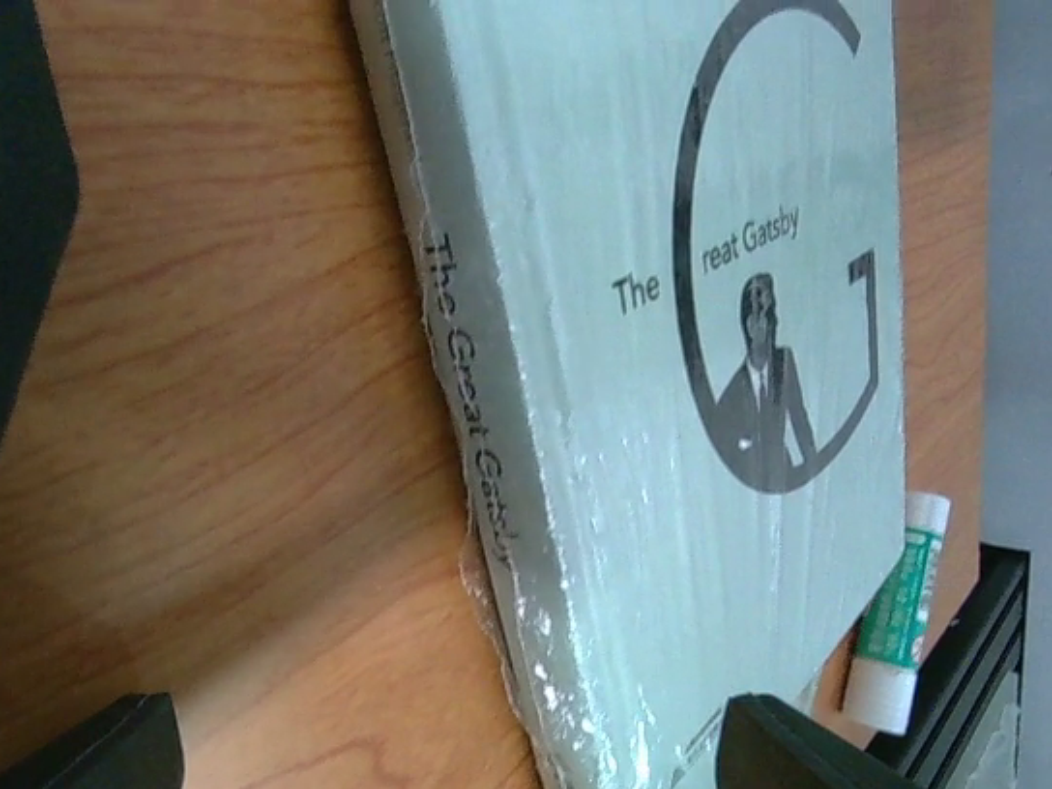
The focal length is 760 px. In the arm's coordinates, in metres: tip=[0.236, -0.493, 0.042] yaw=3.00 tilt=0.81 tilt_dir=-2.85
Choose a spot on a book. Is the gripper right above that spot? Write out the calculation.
Book: pixel (646, 188)
Where the gripper would land: (324, 678)
Offset right in the picture ≈ 0.051 m
Offset up in the picture ≈ 0.077 m
Picture right, in the arm's axes = (cos(yaw), sin(yaw)) = (cos(3.00), sin(3.00)) = (-0.990, 0.141)
Picture up, in the arm's axes = (-sin(yaw), cos(yaw)) = (-0.141, -0.990)
Move = offset right × picture right + offset up × picture up = 0.051 × (-0.990, 0.141) + 0.077 × (-0.141, -0.990) = (-0.061, -0.069) m
New position = tip + move = (0.236, -0.493) + (-0.061, -0.069) = (0.175, -0.562) m
Length of the move = √((-0.061)² + (-0.069)²) = 0.092 m
Lined up (within 0.02 m)? 0.092 ≥ 0.02, so no
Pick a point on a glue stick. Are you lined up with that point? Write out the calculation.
Glue stick: pixel (878, 701)
Where the gripper would land: (324, 678)
Offset right in the picture ≈ 0.197 m
Offset up in the picture ≈ -0.058 m
Picture right, in the arm's axes = (cos(yaw), sin(yaw)) = (cos(3.00), sin(3.00)) = (-0.990, 0.141)
Picture up, in the arm's axes = (-sin(yaw), cos(yaw)) = (-0.141, -0.990)
Move = offset right × picture right + offset up × picture up = 0.197 × (-0.990, 0.141) + (-0.058) × (-0.141, -0.990) = (-0.187, 0.085) m
New position = tip + move = (0.236, -0.493) + (-0.187, 0.085) = (0.049, -0.408) m
Length of the move = √((-0.187)² + 0.085²) = 0.205 m
Lined up (within 0.02 m)? 0.205 ≥ 0.02, so no
